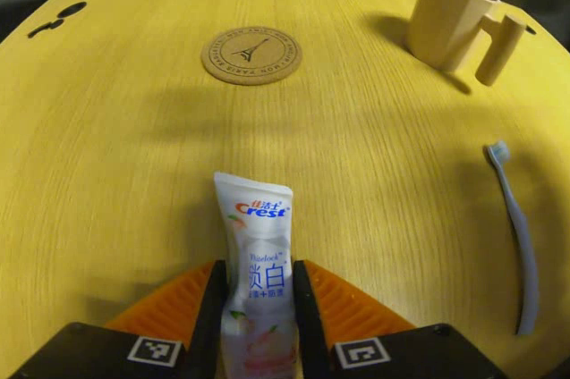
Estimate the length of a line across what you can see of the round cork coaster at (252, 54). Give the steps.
True size: about 9.3 cm
Edge pixels: (202, 55), (301, 55)
Size in pixels = 301 - 202 = 99 px
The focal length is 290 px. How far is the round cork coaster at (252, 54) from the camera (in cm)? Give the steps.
Distance = focal length * true size / size in pixels = 290 * 9.3 / 99 = 27.2 cm
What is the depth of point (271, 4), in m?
0.314
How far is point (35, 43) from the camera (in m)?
0.302
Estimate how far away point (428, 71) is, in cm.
24.7
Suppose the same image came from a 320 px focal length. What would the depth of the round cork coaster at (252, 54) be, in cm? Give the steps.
Distance = focal length * true size / size in pixels = 320 * 9.3 / 99 = 30.1 cm
